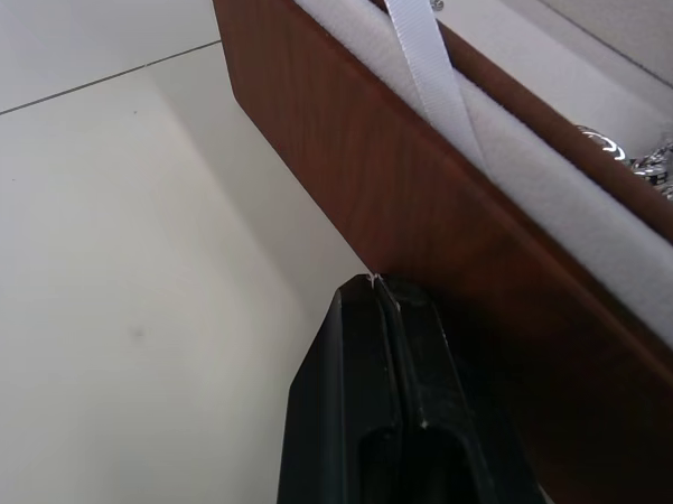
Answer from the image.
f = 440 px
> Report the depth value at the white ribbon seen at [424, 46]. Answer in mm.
60 mm
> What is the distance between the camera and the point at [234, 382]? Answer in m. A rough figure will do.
0.10 m
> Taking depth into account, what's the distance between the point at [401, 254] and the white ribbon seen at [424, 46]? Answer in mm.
38 mm
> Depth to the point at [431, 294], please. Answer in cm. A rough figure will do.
8 cm
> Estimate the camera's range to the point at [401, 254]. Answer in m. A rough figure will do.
0.09 m
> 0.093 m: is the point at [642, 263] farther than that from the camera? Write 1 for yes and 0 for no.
0
